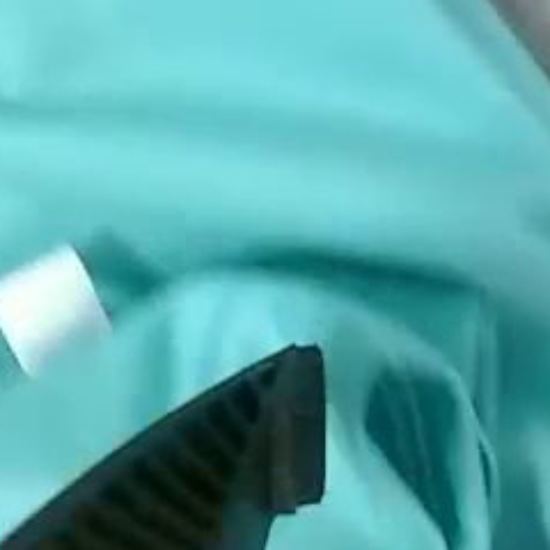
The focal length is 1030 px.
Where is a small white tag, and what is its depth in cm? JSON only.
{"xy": [44, 310], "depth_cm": 15.9}
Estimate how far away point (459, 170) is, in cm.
15.3
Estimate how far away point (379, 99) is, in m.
0.15
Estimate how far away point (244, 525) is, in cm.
10.5
